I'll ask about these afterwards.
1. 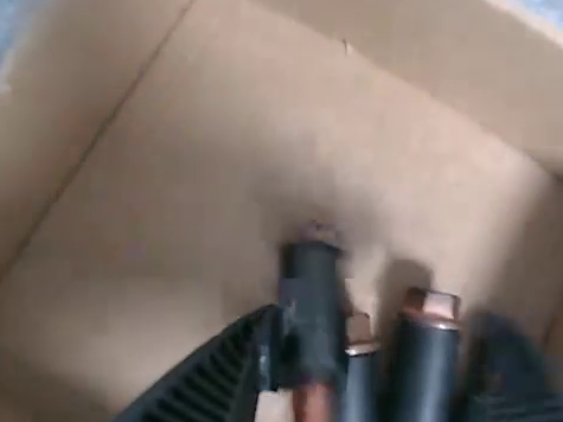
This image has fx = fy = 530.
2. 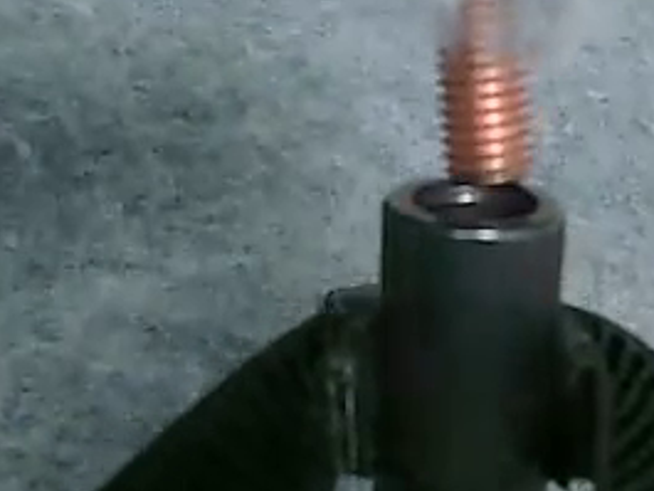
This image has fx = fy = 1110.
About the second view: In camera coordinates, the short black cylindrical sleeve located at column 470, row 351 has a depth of 11.0 centimeters.
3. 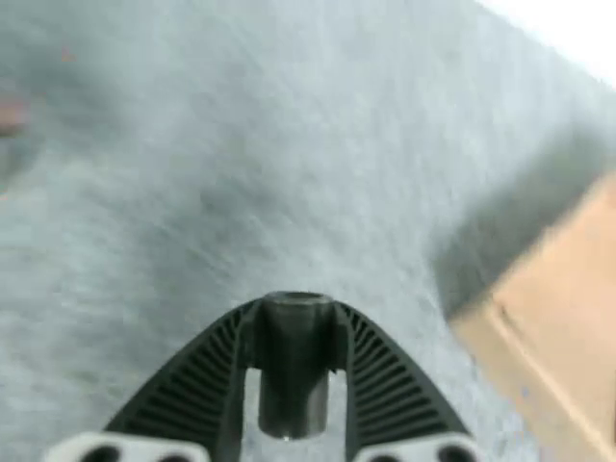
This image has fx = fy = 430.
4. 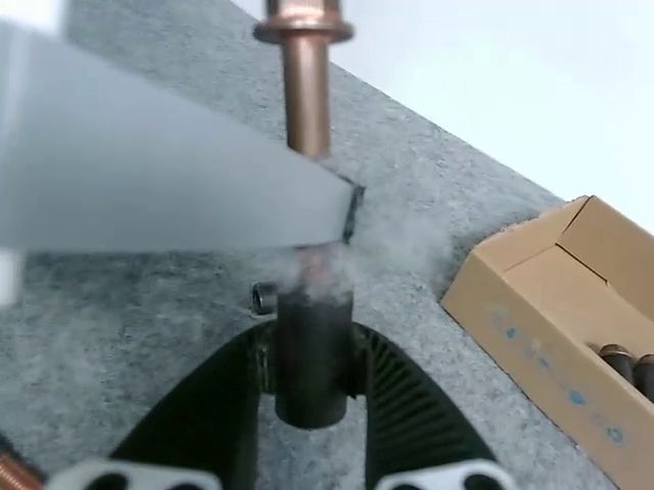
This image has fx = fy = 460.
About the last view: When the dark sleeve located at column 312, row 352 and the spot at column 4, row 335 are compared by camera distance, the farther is the spot at column 4, row 335.
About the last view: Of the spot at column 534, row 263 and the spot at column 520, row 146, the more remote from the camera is the spot at column 520, row 146.
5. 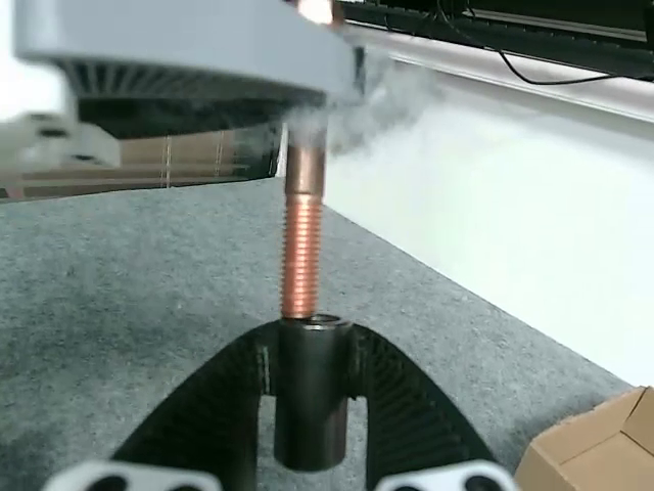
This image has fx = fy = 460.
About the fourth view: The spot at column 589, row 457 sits 23.9 centimeters from the camera.
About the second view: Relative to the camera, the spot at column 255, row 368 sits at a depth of 11.1 centimeters.
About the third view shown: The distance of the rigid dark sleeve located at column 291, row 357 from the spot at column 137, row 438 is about 4.7 centimeters.
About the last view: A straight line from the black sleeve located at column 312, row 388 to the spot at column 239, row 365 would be 2.0 centimeters long.
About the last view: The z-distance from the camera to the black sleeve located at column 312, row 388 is 11.5 centimeters.
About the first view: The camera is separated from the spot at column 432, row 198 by 16.3 centimeters.
